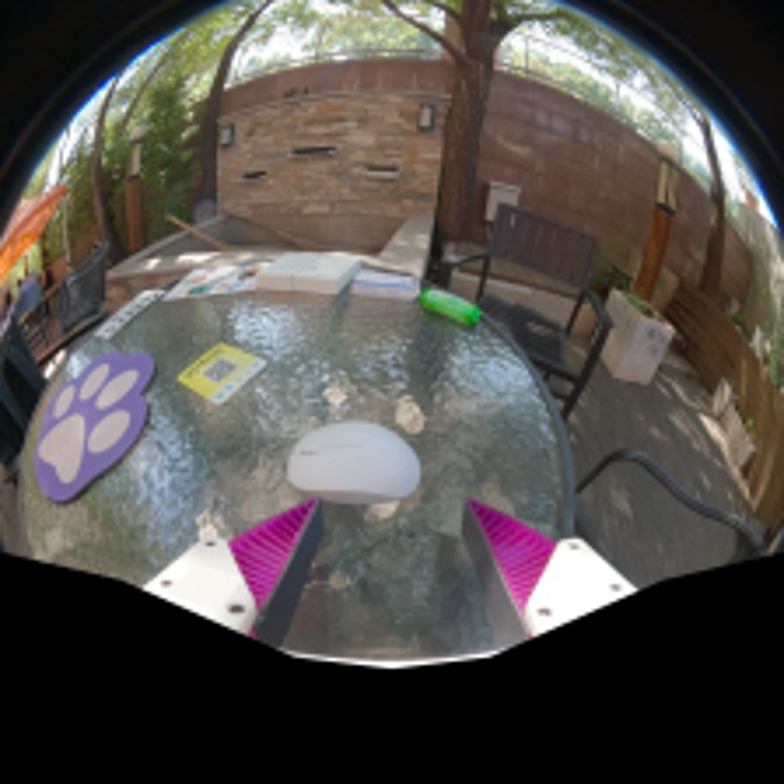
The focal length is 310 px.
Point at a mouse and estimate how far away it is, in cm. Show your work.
Position in the image: (355, 460)
Edges: (288, 462), (418, 462)
Size in pixels = 418 - 288 = 130 px
Actual size ≈ 9.3 cm
Depth = focal length * actual size / size in pixels = 310 * 9.3 / 130 = 22.2 cm
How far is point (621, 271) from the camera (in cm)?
240.0
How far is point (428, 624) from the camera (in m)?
0.15
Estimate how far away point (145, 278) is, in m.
1.44
